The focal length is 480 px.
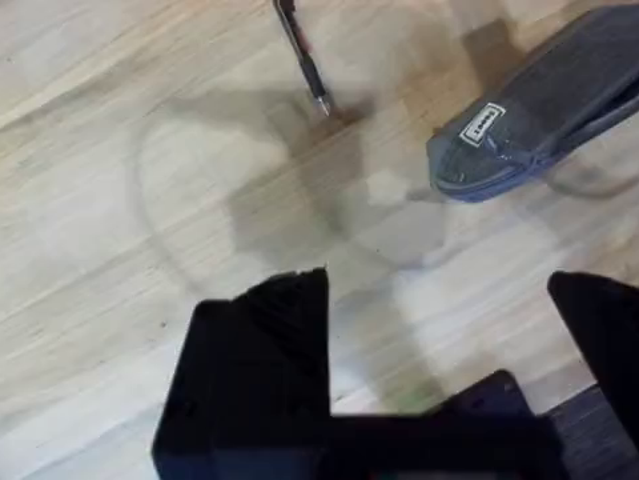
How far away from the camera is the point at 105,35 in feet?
1.326

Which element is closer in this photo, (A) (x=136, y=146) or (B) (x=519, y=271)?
(A) (x=136, y=146)

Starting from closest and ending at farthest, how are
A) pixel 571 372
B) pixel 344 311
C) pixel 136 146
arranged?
pixel 136 146 < pixel 344 311 < pixel 571 372

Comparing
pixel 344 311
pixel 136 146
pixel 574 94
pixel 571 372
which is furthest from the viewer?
pixel 571 372

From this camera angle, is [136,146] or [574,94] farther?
[136,146]

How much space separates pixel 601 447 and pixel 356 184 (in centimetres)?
39.3

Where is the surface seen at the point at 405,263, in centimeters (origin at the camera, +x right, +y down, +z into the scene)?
(8.2, 2.2, 46.2)

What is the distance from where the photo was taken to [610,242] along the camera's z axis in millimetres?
479

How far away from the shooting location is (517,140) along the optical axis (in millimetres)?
369

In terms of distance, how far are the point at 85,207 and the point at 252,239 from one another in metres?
0.145

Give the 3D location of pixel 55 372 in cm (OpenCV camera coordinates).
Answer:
(-24.2, 12.1, 44.8)

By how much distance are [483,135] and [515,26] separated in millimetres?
123

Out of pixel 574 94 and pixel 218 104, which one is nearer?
pixel 574 94

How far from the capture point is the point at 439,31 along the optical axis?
42.8 cm

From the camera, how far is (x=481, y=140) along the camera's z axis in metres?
0.391

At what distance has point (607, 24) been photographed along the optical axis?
1.291 ft

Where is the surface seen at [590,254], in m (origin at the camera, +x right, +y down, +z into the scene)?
(0.271, 0.014, 0.479)

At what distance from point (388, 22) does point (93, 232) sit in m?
0.316

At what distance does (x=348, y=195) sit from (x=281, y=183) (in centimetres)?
6.2

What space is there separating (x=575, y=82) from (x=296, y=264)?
0.278 m

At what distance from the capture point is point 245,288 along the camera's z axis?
17.77 inches

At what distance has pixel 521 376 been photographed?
495 mm

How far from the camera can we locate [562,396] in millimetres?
503
